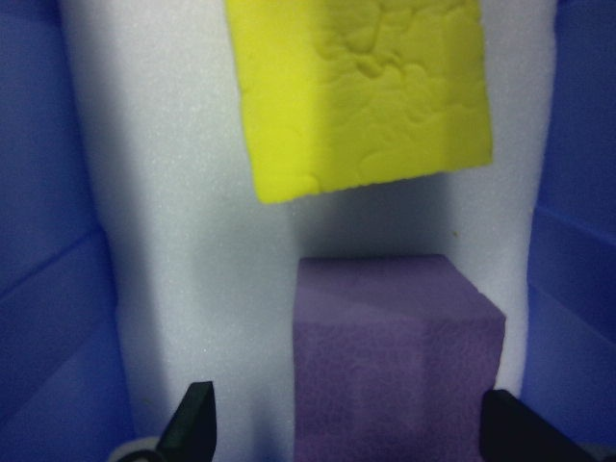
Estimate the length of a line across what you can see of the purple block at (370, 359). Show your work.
True size ~ 6.1 cm
Edge pixels: (294, 359), (500, 359)
Apparent size = 500 - 294 = 206 px
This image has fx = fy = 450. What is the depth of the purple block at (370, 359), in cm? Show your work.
Depth = focal length * true size / apparent size = 450 * 6.1 / 206 = 13.3 cm
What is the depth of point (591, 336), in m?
0.152
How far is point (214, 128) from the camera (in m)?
0.176
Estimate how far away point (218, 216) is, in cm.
18.5
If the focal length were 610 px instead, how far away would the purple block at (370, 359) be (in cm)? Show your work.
Depth = focal length * true size / apparent size = 610 * 6.1 / 206 = 18.1 cm
